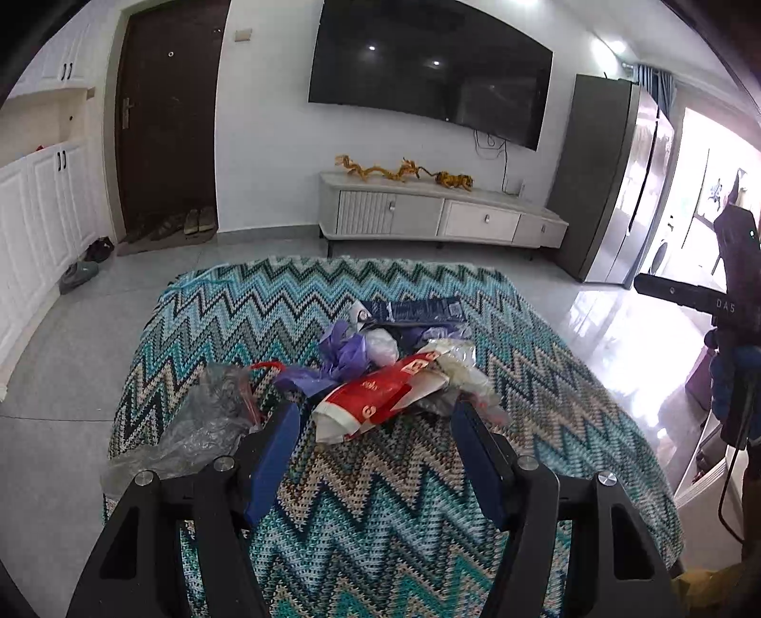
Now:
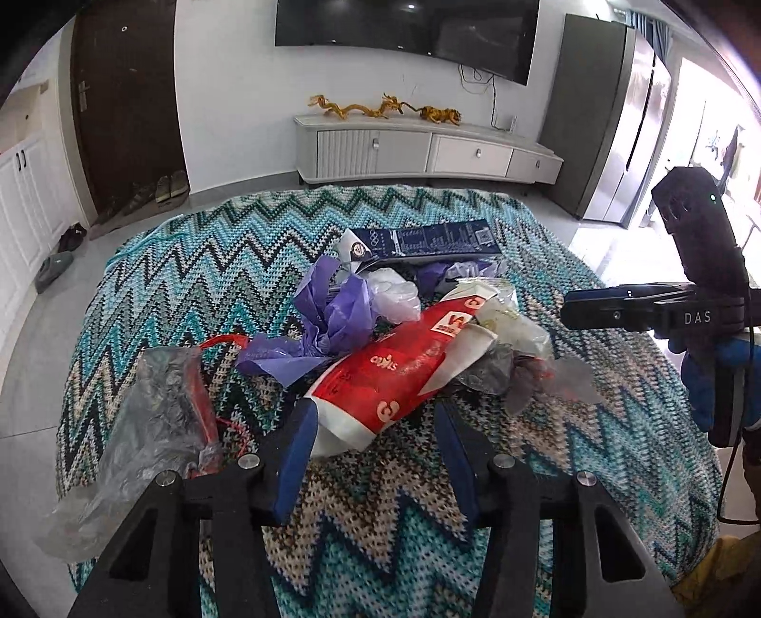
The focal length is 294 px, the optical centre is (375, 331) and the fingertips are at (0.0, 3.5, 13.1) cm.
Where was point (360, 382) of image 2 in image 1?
[354, 394]
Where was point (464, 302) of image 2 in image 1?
[425, 354]
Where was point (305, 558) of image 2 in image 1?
[306, 506]
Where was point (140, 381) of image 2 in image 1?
[201, 384]
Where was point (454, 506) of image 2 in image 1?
[410, 485]
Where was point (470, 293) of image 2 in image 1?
[431, 349]
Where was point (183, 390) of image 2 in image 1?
[236, 392]
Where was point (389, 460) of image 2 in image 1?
[369, 451]
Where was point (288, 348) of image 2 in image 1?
[311, 374]
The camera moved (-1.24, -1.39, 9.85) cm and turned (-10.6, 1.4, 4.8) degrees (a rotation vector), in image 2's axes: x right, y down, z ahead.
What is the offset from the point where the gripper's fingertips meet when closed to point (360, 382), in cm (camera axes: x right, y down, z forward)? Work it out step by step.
In image 1: (354, 394)
Lens distortion: small
With the camera's turn undone = (354, 394) rotated by (10.6, -1.4, -4.8) degrees = (350, 341)
Disparity in y = 341 - 382 = -41 px
Pixels from centre = 341 - 331 = 10 px
Depth = (focal length × move down - pixels from centre × move ahead) / disparity = (294 × (-1.39) - 10 × 9.85) / (-41) = (-408.66 - 98.5) / (-41) = -507.16 / (-41) = 12.4 cm
Right of the camera = (x - centre x) × depth / focal length = (360 - 375) × 12.4 / 294 = -0.6 cm
Down from the camera = (y - centre y) × depth / focal length = (382 - 331) × 12.4 / 294 = 2.2 cm
From the fingertips = (right, down, depth) - fingertips = (-0.6, 2.2, 12.4) - (0.0, 3.5, 13.1) = (-0.6, -1.3, -0.7) cm
Would closing now pinch that exact spot? maybe
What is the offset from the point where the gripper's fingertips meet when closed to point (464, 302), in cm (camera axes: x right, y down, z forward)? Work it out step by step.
In image 1: (425, 354)
Lens distortion: small
With the camera's turn undone = (425, 354) rotated by (10.6, -1.4, -4.8) degrees = (417, 296)
Disparity in x = 417 - 464 = -47 px
Pixels from centre = 417 - 375 = 42 px
Depth = (focal length × move right - pixels from centre × move ahead) / disparity = (294 × (-1.24) - 42 × 9.85) / (-47) = (-364.56 - 413.7) / (-47) = -778.26 / (-47) = 16.6 cm
Right of the camera ≈ 5.2 cm
Down from the camera ≈ -1.7 cm
From the fingertips = (right, down, depth) - fingertips = (5.2, -1.7, 16.6) - (0.0, 3.5, 13.1) = (5.2, -5.2, 3.5) cm
Would closing now pinch that exact spot? no
